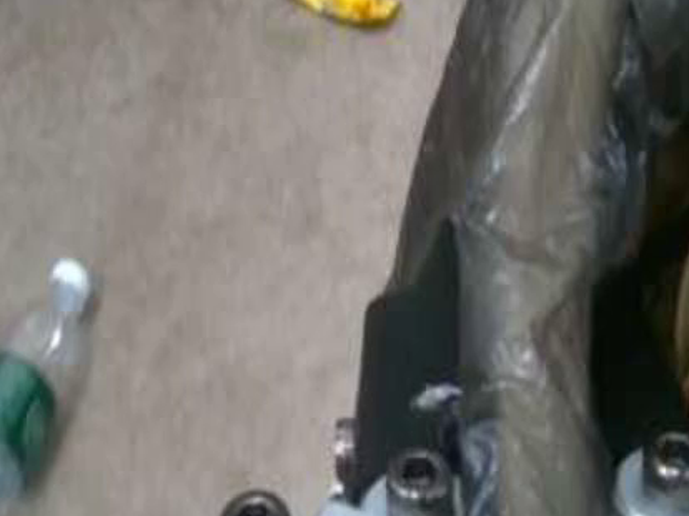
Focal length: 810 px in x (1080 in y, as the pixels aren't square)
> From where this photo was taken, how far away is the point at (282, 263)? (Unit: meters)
The depth is 0.692 m.
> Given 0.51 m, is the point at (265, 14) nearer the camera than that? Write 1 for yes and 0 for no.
0
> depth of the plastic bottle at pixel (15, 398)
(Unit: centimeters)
It's roughly 57.4 cm from the lens.
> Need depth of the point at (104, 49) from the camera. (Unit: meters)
0.876 m from the camera.
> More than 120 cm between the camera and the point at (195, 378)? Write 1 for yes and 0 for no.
0
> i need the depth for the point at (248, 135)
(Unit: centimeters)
Approximately 78.2 cm.
